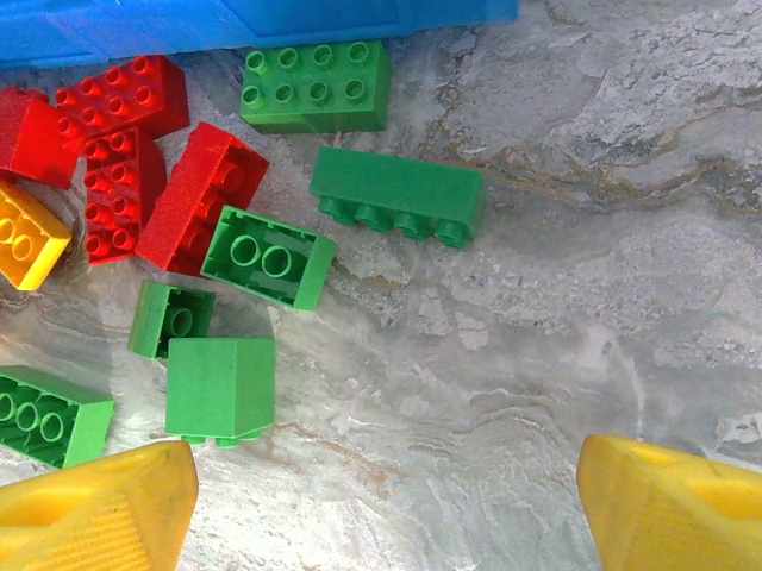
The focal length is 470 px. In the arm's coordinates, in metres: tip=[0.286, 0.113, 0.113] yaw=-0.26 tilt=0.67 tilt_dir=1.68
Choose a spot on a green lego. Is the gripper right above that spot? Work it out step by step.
Green lego: at (279, 262)
Where the gripper would land: (454, 414)
Gap right in the image ≈ -0.069 m
Gap up in the image ≈ 0.063 m
Image right, in the arm's axes = (cos(yaw), sin(yaw)) = (cos(-0.26), sin(-0.26)) = (0.966, -0.257)
Image up, in the arm's axes = (-sin(yaw), cos(yaw)) = (0.257, 0.966)
Move = gap right × image right + gap up × image up = -0.069 × (0.966, -0.257) + 0.063 × (0.257, 0.966) = (-0.050, 0.079) m
Goal = tip + move = (0.286, 0.113) + (-0.050, 0.079) = (0.236, 0.192) m
Distance to move = √((-0.050)² + 0.079²) = 0.093 m
Lined up (within 0.02 m)? 0.093 ≥ 0.02, so no
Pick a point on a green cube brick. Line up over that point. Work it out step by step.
Green cube brick: at (220, 380)
Where the gripper would land: (454, 414)
Gap right in the image ≈ -0.085 m
Gap up in the image ≈ 0.015 m
Image right, in the arm's axes = (cos(yaw), sin(yaw)) = (cos(-0.26), sin(-0.26)) = (0.966, -0.257)
Image up, in the arm's axes = (-sin(yaw), cos(yaw)) = (0.257, 0.966)
Move = gap right × image right + gap up × image up = -0.085 × (0.966, -0.257) + 0.015 × (0.257, 0.966) = (-0.078, 0.036) m
Goal = tip + move = (0.286, 0.113) + (-0.078, 0.036) = (0.208, 0.149) m
Distance to move = √((-0.078)² + 0.036²) = 0.086 m
Lined up to begin with (within 0.02 m)? 0.086 ≥ 0.02, so no
